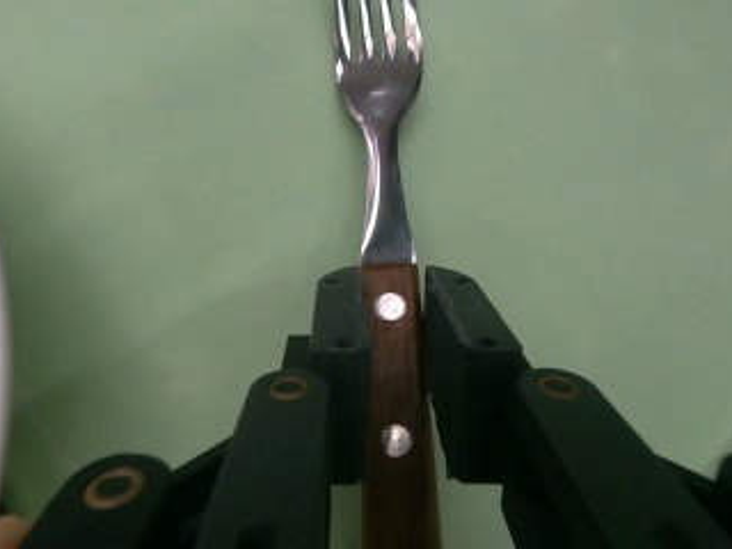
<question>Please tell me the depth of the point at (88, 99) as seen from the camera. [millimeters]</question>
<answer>139 mm</answer>
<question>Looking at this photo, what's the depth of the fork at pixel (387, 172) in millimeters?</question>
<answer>118 mm</answer>
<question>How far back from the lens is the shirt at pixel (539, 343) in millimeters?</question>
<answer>I can't see the shirt here.</answer>
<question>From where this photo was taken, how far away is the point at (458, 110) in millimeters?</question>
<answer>164 mm</answer>
